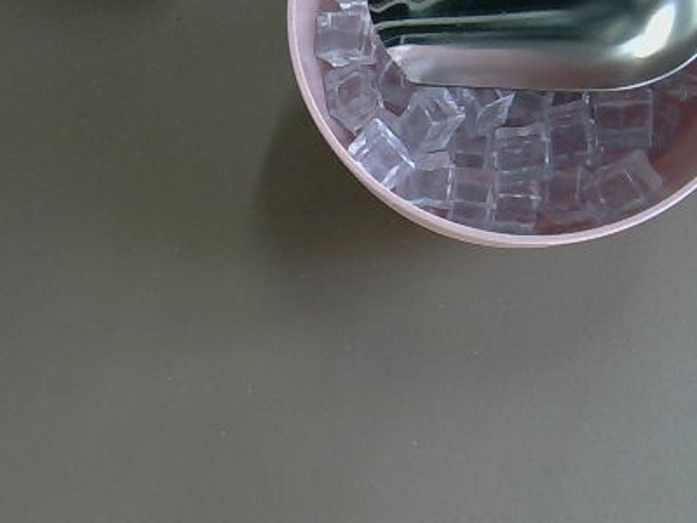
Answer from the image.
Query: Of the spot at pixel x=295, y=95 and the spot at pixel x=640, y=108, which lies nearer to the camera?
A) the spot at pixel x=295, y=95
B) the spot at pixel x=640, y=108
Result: B
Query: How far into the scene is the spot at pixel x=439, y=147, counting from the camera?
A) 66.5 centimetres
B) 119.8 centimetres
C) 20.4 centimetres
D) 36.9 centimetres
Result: D
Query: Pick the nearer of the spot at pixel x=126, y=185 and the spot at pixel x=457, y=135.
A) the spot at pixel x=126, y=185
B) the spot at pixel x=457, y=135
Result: B
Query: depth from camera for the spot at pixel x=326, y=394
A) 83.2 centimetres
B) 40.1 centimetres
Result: B
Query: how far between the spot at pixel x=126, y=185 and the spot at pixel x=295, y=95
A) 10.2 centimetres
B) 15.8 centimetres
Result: A
